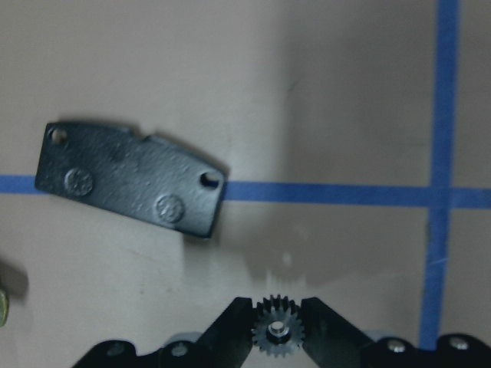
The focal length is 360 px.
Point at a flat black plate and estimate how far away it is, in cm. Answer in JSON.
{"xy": [131, 180], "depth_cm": 16.8}
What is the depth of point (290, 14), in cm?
16.4
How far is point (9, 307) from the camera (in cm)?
19.4
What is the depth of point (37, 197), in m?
0.184
